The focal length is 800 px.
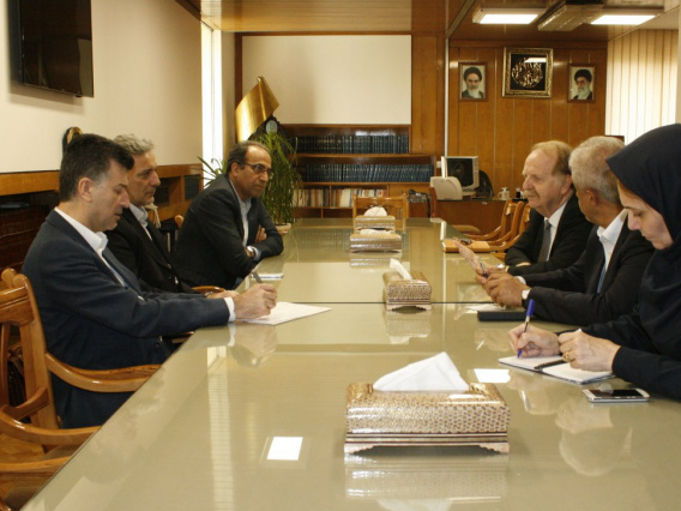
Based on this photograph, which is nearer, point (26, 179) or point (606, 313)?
point (606, 313)

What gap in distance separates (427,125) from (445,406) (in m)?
10.3

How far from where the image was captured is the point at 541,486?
119 cm

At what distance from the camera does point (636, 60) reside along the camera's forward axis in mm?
11686

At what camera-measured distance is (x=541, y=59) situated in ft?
38.0

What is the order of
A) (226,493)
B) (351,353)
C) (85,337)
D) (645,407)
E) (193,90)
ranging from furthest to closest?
(193,90) > (85,337) > (351,353) > (645,407) > (226,493)

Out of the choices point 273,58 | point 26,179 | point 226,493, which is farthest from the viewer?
point 273,58

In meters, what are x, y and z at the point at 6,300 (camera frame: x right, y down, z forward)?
(-0.88, 0.12, 2.12)

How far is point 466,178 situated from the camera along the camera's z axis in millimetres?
9513

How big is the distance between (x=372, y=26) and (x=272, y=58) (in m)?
1.55

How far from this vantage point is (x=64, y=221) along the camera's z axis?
8.29 ft

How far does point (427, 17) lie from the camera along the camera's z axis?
32.2 ft

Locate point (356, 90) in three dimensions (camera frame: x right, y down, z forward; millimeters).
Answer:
(226, -2283, 11108)

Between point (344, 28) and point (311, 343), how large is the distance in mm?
8986

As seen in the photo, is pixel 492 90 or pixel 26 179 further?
pixel 492 90

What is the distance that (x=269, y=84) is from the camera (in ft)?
36.6

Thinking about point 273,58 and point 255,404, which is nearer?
point 255,404

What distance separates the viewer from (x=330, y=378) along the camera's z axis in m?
1.80

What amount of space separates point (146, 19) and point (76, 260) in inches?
218

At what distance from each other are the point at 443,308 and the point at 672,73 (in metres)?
10.5

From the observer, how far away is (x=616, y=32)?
11016 millimetres

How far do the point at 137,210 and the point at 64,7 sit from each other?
2.36 metres

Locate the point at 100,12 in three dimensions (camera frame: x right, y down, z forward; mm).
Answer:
(-1836, -1855, 6194)
